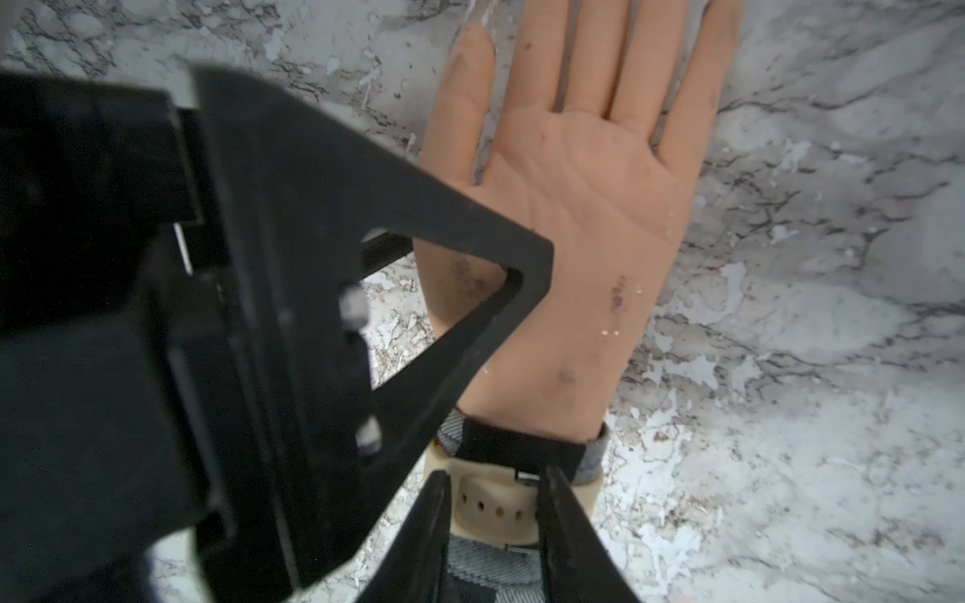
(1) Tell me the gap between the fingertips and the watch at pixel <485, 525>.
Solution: 0.9 centimeters
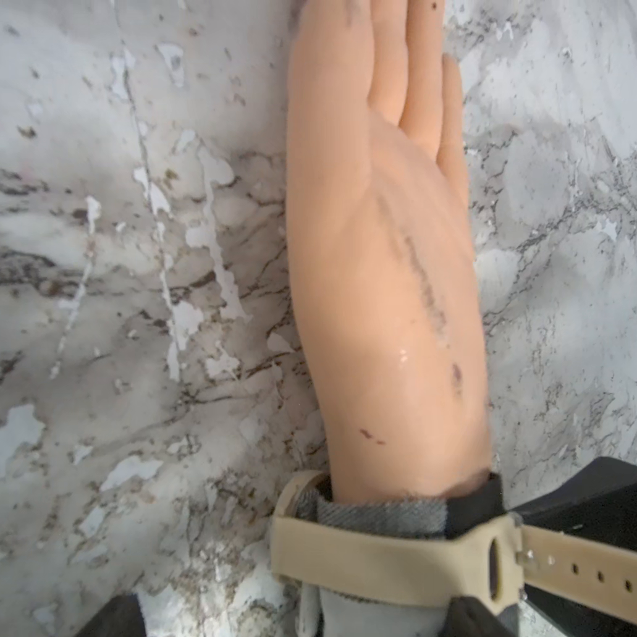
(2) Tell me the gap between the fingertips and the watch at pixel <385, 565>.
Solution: 2.4 centimeters
